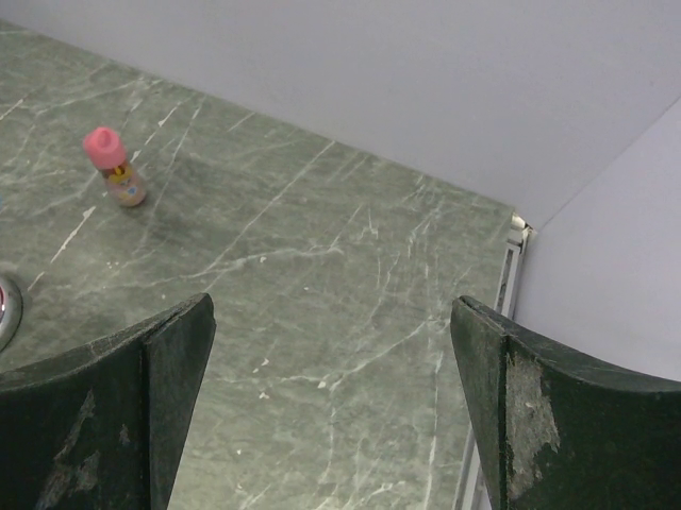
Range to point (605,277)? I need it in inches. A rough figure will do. From where the picture was taken, point (605,277) is about 18 inches away.
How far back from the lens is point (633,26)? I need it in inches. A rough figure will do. From the viewpoint of this photo, point (633,26) is 16 inches away.
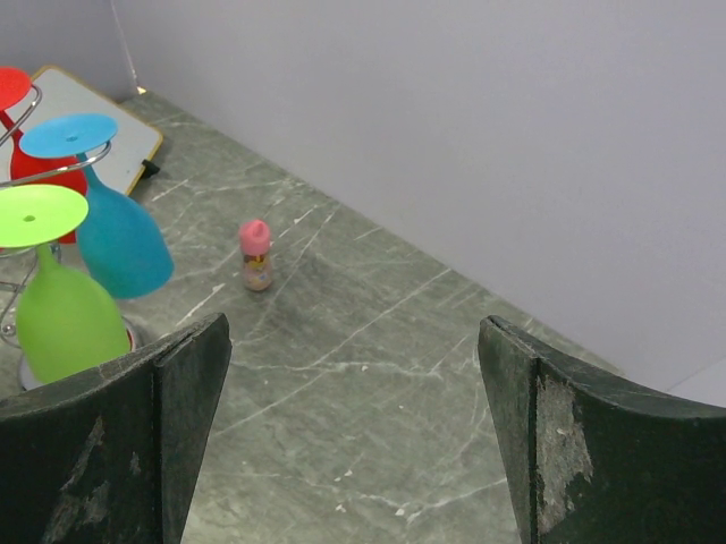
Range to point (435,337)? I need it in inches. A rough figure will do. From where the picture was taken, point (435,337) is about 28 inches away.
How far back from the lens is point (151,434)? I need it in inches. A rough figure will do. From the viewpoint of this photo, point (151,434) is 4 inches away.
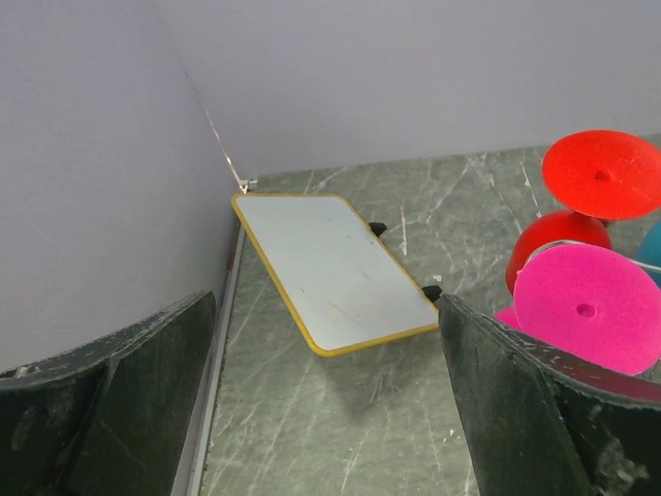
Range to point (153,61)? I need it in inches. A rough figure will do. From where the picture was taken, point (153,61) is about 21 inches away.
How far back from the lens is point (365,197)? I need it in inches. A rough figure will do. From the viewpoint of this photo, point (365,197) is 29 inches away.
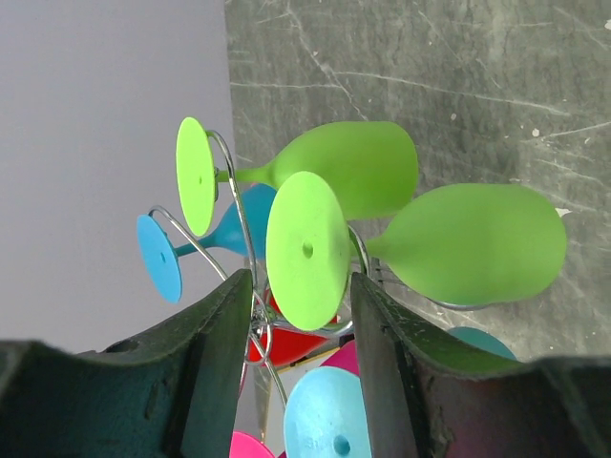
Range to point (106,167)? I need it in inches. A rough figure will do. From where the picture was taken, point (106,167) is about 25 inches away.
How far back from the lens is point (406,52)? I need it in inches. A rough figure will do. From the viewpoint of this photo, point (406,52) is 19 inches away.
